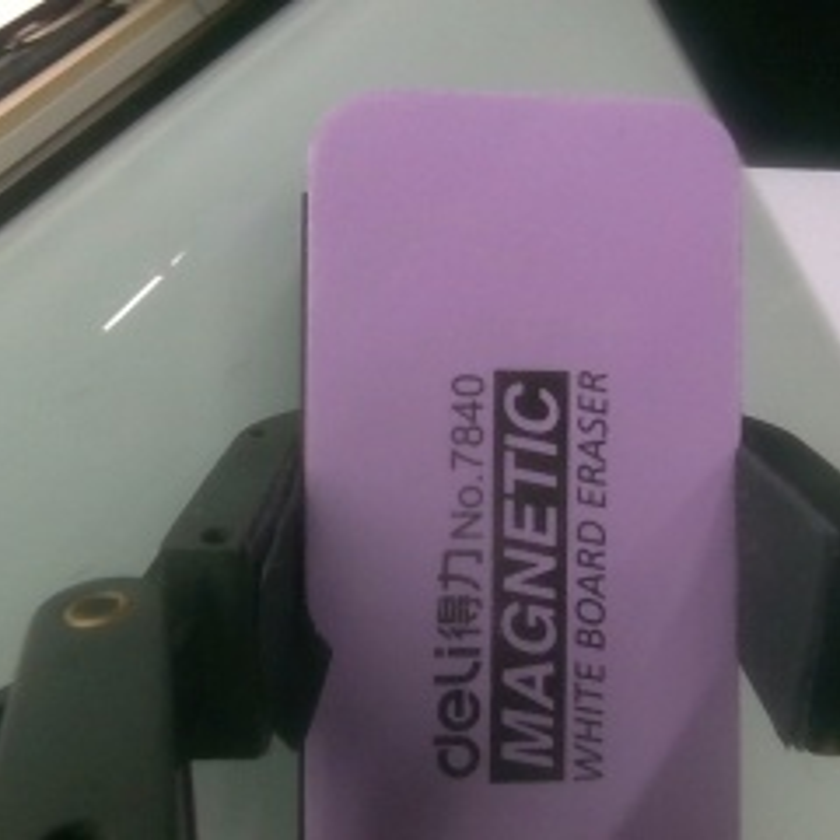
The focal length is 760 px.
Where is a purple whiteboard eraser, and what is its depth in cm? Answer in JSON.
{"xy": [523, 358], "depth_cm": 8.5}
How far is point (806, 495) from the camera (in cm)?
7.5
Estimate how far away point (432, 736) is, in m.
0.083
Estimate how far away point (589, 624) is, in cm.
8.5
